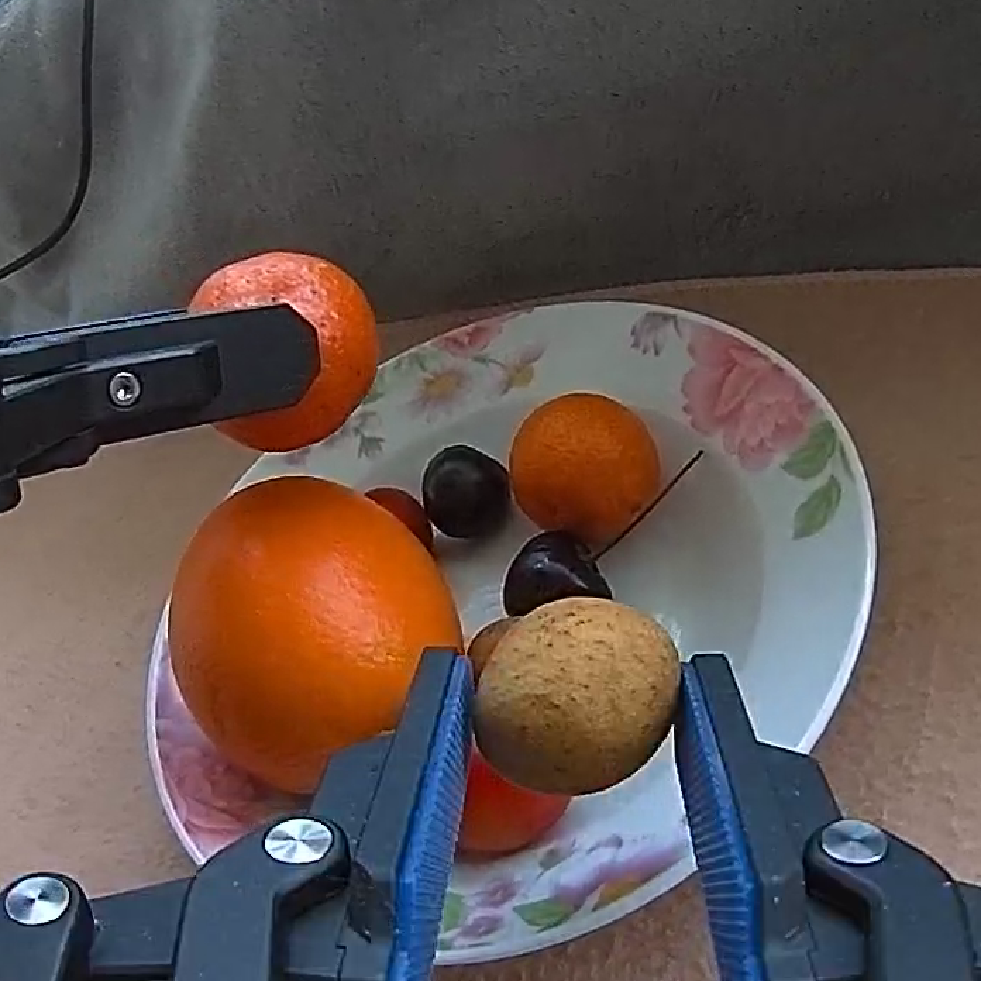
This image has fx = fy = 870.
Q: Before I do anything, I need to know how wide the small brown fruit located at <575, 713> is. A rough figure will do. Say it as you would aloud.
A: Three centimetres
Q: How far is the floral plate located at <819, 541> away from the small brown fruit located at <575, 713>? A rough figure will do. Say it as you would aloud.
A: Nine centimetres
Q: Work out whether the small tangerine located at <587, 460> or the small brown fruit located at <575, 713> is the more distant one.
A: The small tangerine
